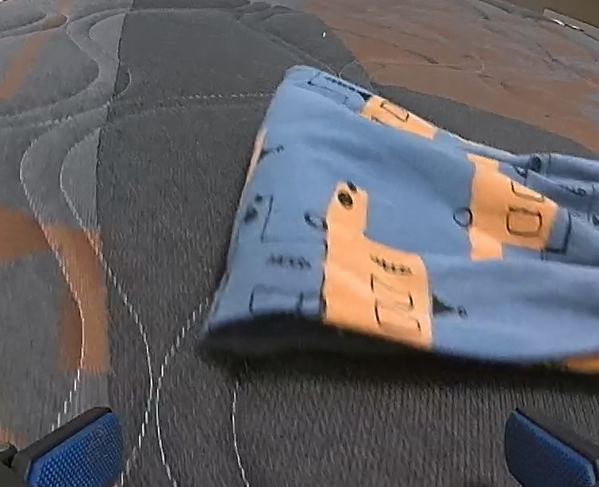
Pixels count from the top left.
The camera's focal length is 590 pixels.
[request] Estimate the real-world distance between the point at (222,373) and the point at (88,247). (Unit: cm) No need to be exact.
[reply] 8
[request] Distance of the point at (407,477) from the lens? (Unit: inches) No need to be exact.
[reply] 6
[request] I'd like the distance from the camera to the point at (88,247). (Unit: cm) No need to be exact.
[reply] 23
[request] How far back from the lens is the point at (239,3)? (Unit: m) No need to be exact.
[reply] 0.64
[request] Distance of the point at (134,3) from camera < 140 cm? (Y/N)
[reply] Y.
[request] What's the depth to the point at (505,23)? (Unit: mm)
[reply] 946
